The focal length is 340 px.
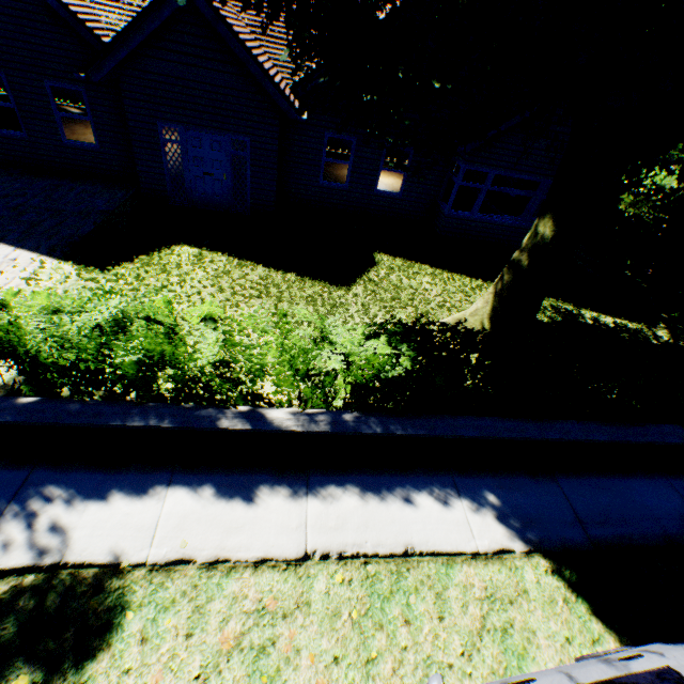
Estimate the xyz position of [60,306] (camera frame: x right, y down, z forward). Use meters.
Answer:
(-3.50, -0.44, 4.25)

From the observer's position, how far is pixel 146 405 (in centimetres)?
441

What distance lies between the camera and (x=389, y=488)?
4.89 metres

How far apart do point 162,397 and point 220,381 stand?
0.77 m

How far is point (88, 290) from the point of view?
7.14 metres

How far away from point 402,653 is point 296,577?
1.32 metres

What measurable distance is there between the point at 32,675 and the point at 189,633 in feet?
4.17

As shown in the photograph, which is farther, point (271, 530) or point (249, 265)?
point (249, 265)

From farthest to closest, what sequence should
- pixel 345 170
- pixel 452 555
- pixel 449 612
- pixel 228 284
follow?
1. pixel 345 170
2. pixel 228 284
3. pixel 452 555
4. pixel 449 612

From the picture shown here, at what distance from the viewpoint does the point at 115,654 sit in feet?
10.5

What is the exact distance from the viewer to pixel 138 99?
9211 millimetres

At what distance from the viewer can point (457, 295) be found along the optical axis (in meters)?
9.56

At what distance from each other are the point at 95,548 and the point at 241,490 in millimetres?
1606

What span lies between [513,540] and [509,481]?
2.95 feet

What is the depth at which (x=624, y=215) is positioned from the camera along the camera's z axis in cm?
1145

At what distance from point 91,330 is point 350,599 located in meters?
4.30

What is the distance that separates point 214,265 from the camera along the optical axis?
870 cm

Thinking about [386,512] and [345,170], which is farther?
[345,170]

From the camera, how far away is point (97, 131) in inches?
416

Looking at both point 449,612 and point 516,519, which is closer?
point 449,612

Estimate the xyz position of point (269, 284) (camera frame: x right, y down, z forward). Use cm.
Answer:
(-178, -141, 844)

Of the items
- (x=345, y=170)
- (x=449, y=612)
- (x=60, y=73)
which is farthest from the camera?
(x=345, y=170)

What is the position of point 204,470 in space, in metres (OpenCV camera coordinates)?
(-1.86, 1.74, 4.63)
